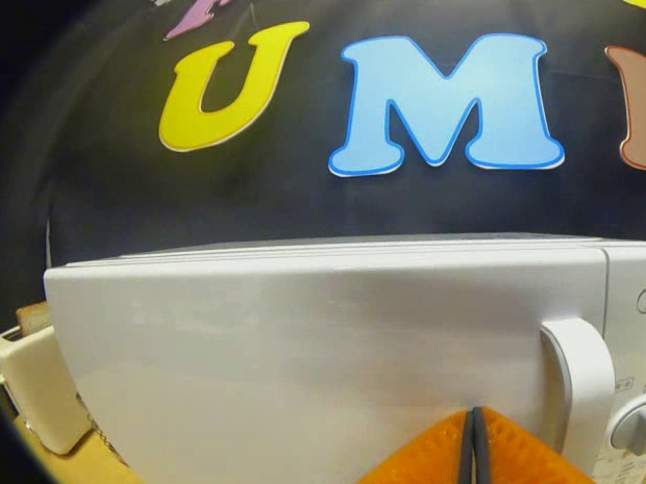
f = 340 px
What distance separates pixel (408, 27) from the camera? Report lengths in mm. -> 482
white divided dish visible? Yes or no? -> no
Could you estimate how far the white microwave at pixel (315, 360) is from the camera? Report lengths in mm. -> 130
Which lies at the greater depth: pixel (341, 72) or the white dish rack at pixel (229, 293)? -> not in view
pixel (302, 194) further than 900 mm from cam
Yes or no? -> no
